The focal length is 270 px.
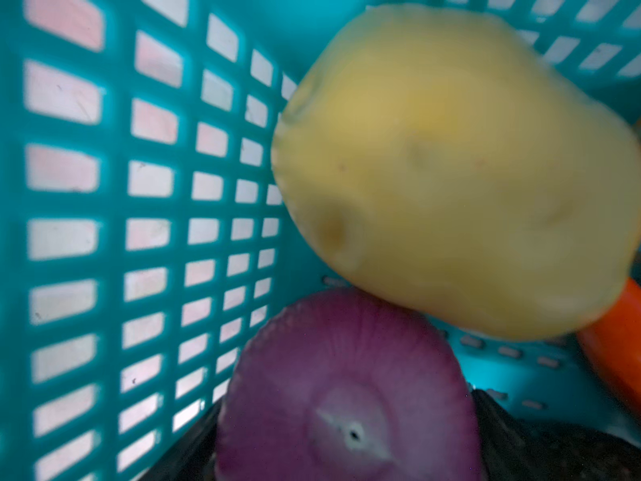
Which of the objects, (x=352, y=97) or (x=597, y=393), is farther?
(x=597, y=393)

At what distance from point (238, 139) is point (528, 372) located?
130 millimetres

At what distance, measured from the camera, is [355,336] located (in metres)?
0.07

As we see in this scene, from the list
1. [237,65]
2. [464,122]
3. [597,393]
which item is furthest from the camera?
[597,393]

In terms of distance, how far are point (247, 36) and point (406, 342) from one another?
0.267 ft

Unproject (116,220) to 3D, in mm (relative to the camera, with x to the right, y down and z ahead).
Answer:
(-38, -3, 56)

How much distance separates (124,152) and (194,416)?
0.07 m

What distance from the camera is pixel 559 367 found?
0.10m

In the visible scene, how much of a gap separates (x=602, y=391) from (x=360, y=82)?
0.14 meters

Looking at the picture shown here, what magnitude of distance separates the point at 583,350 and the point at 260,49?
0.14m

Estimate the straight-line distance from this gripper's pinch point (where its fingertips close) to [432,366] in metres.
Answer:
0.04

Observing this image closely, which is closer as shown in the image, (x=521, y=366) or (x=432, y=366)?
(x=432, y=366)

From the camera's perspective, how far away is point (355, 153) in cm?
5.7

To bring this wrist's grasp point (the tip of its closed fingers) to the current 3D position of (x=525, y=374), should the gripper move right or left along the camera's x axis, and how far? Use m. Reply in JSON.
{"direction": "right", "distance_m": 0.073}

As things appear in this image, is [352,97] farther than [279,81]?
No

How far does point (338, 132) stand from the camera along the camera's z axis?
0.06 m

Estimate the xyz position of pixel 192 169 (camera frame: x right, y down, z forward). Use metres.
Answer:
(-0.029, -0.015, 0.067)

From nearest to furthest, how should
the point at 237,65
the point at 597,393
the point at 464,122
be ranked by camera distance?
1. the point at 464,122
2. the point at 237,65
3. the point at 597,393

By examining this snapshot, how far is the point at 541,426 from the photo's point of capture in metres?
0.10

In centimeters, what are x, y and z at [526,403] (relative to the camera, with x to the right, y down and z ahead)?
(8.4, 6.2, 10.0)

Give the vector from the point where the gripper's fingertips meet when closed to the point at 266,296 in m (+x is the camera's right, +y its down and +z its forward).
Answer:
(-0.029, -0.034, 0.016)

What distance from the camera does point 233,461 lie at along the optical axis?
0.06 meters

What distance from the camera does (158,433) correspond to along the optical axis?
77 mm

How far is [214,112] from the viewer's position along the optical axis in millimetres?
68

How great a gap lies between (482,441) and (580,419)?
60mm

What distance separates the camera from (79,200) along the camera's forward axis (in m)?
0.05
